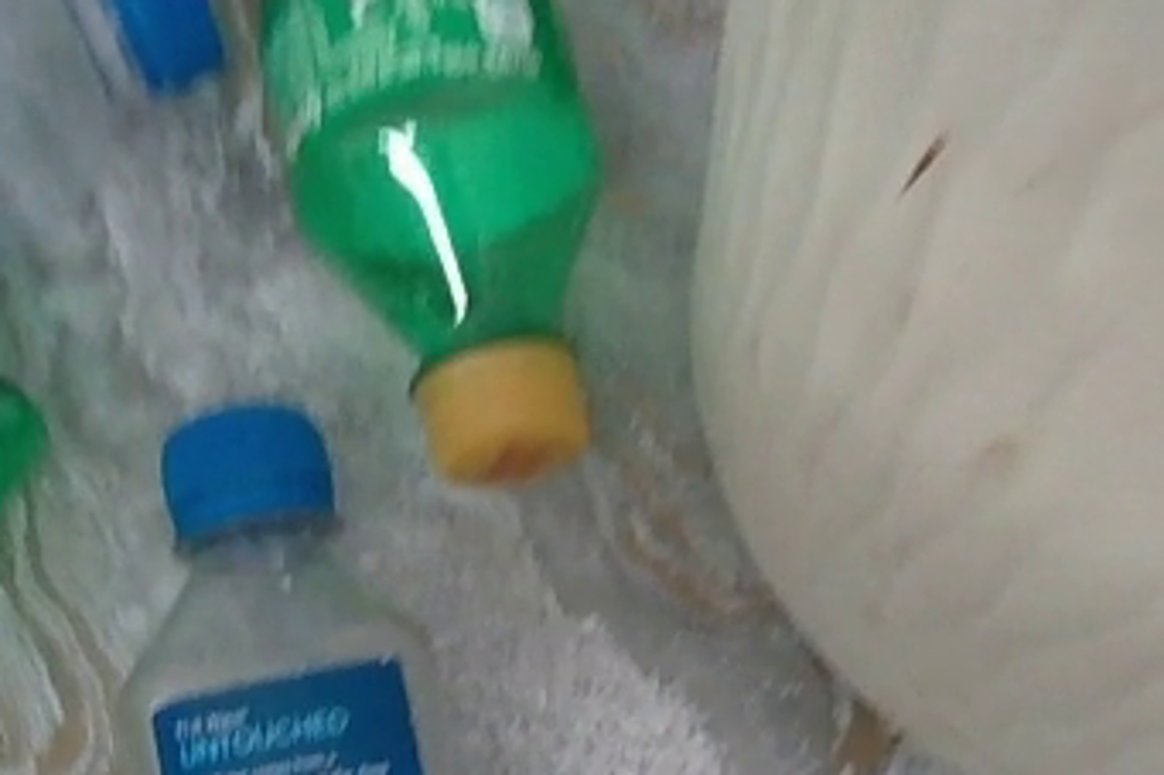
Prompt: In the frame, is the yellow cap at [503, 407] to the right or to the left of the blue cap at [250, 462]?
Response: Right

Prompt: Does the blue cap at [250, 462] measure narrower than 1 cm?
Response: Nope

Prompt: Is the yellow cap at [503, 407] small enough across to fit between gripper fingers set to 1 cm?
Response: Nope

